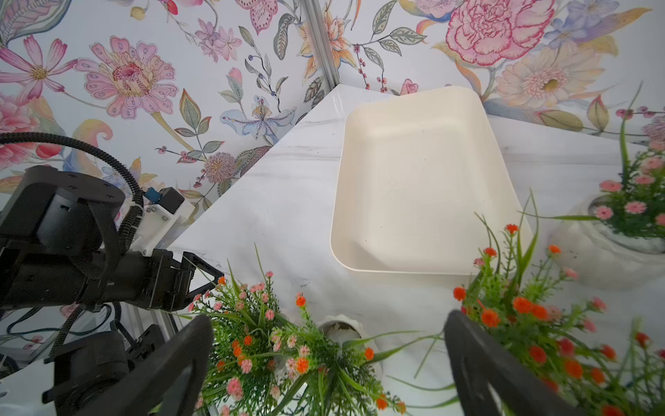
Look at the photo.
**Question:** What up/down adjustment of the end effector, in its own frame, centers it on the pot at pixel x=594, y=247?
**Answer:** Move 7.5 centimeters down.

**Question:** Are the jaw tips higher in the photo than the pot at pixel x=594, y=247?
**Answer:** No.

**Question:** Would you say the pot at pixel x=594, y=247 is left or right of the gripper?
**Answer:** Right, judging by the image.

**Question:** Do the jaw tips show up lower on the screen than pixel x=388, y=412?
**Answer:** No.

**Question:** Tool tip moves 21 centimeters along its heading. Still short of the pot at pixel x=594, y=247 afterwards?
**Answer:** No

